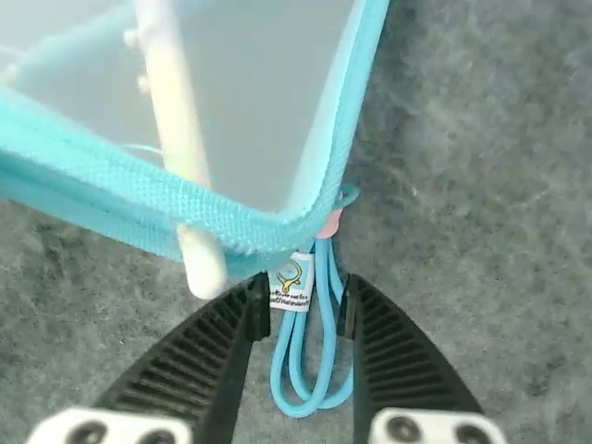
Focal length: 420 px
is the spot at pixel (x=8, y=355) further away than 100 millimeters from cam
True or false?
true
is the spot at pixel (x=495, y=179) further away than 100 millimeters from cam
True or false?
true
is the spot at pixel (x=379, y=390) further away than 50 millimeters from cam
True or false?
true
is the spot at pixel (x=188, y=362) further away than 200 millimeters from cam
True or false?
false
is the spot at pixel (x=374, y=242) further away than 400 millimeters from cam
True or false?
false
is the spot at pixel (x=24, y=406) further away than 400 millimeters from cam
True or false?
false
